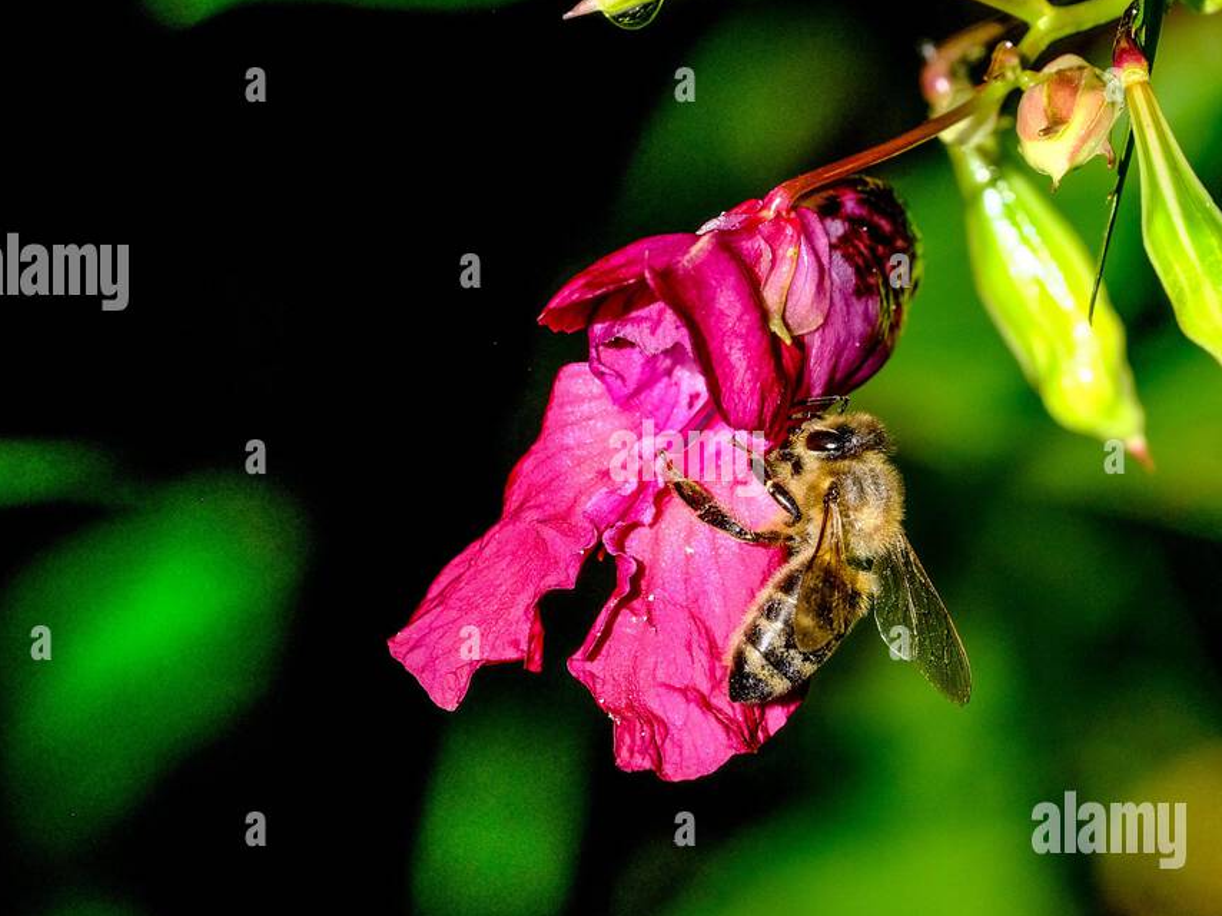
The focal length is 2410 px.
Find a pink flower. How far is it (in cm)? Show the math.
Pixel: (674, 402)
Opposite edges: (457, 704), (859, 179)
Apparent size = sqrt((859 - 457)**2 + (704 - 179)**2) = 661 px
Physical size ~ 2.9 cm
Distance from the camera = focal length * physical size / apparent size = 2410 * 2.9 / 661 = 10.6 cm
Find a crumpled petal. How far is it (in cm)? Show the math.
Pixel: (524, 548)
Opposite edges: (431, 697), (613, 400)
Apparent size = sqrt((613 - 431)**2 + (697 - 400)**2) = 348 px
Physical size ~ 1.5 cm
Distance from the camera = focal length * physical size / apparent size = 2410 * 1.5 / 348 = 10.4 cm
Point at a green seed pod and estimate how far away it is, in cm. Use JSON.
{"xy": [1188, 232], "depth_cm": 9.7}
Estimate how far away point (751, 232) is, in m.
0.102
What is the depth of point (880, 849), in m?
0.136
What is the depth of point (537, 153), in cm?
13.5
